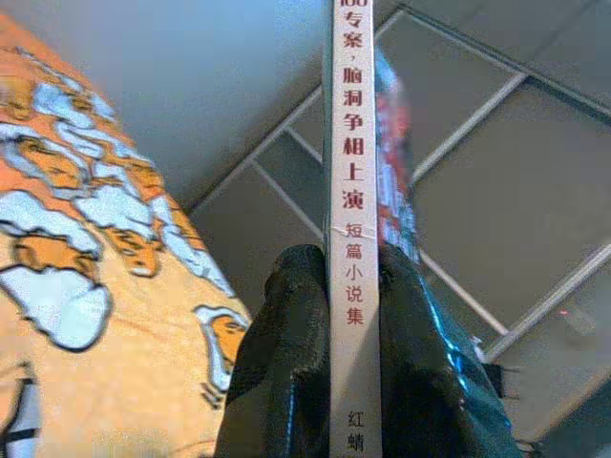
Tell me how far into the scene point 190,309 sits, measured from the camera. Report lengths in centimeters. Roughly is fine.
~64 centimeters

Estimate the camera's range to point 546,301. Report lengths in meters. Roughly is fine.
~1.31 meters

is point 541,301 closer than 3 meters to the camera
Yep

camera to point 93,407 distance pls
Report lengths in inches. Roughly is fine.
~15 inches

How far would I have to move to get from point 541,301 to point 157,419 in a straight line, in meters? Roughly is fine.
~1.30 meters

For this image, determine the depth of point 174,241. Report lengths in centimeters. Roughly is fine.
~80 centimeters

